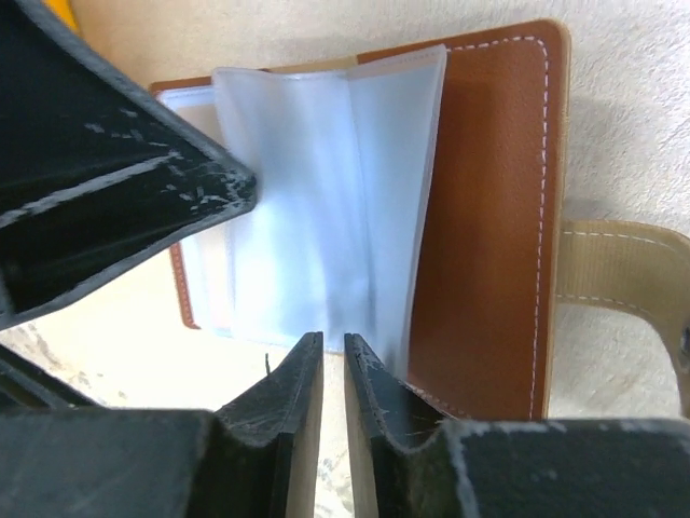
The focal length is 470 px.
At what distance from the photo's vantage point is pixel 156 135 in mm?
117

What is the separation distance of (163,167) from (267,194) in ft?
0.14

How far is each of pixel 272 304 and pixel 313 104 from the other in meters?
0.07

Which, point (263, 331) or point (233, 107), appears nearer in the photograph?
point (233, 107)

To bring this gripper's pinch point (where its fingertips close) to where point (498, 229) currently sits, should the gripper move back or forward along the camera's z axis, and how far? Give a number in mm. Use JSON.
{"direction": "back", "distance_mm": 28}

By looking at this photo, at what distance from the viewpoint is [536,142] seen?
0.11 meters

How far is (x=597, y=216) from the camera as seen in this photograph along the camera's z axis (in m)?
0.13

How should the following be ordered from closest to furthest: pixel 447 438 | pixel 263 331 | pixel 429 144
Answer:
pixel 447 438 < pixel 429 144 < pixel 263 331

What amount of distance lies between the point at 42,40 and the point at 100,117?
0.02 m

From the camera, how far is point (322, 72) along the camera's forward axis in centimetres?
13.7

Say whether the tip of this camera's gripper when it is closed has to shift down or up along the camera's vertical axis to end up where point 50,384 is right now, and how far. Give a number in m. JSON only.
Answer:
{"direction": "down", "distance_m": 0.056}

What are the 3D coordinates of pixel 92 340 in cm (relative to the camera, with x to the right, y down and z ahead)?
(-14.6, 4.7, 26.5)

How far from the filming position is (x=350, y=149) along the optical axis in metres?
0.14

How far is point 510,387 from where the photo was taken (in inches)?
4.92

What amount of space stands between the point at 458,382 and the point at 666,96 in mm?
90

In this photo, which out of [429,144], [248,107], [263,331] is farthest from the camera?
[263,331]

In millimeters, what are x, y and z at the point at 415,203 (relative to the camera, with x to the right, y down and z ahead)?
(19, -15, 127)

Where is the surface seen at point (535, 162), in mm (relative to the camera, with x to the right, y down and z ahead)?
(44, -22, 108)

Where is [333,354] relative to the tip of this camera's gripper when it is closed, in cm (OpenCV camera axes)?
(0.0, 0.6, 1.8)

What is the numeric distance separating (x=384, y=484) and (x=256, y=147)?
0.405 feet

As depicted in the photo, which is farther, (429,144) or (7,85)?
(429,144)

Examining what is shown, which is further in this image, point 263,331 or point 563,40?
point 263,331

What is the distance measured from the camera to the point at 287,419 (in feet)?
0.25

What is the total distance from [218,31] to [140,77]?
4.5 cm

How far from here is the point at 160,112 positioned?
0.11 m

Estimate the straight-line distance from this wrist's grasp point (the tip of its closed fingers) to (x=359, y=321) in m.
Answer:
0.01

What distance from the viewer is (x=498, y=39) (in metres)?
0.11
